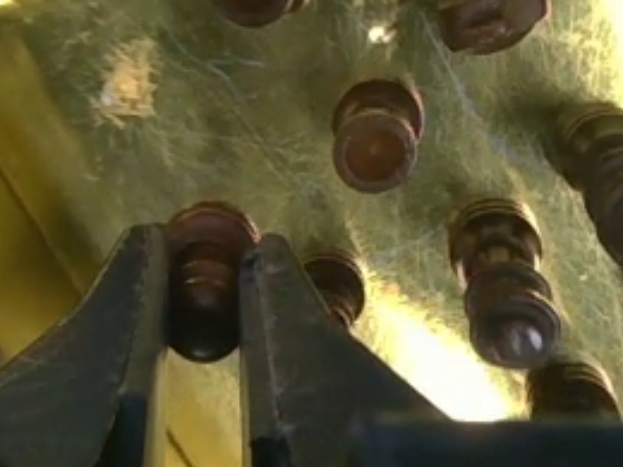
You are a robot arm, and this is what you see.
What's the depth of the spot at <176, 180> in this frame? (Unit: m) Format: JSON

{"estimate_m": 0.206}

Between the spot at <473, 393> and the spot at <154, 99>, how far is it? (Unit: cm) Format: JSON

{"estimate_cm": 8.7}

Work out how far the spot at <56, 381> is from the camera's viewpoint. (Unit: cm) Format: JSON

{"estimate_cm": 8.8}

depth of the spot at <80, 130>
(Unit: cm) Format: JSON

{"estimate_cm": 20.4}

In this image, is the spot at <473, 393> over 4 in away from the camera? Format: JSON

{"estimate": true}

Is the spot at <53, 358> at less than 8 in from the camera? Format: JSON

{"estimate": true}

